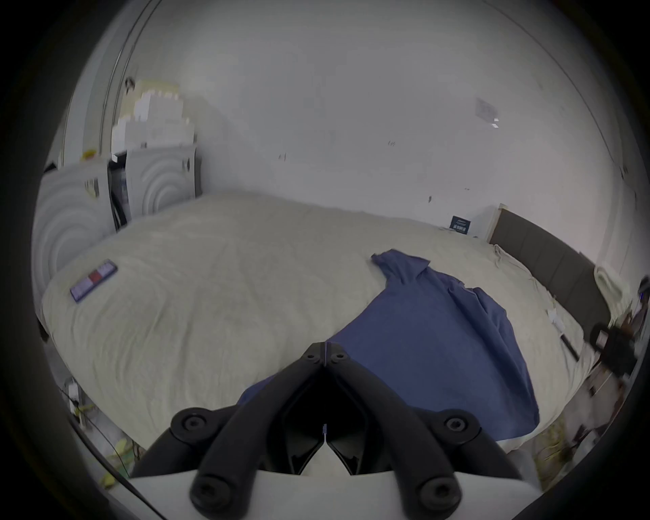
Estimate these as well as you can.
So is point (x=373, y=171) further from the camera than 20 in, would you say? Yes.
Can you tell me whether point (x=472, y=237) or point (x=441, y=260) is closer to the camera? Point (x=441, y=260).
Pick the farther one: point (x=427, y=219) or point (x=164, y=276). Point (x=427, y=219).
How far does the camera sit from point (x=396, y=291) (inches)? 17.0 in.
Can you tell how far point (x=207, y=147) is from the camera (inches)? 40.5 in.
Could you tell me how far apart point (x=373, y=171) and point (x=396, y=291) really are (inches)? 35.2 in.
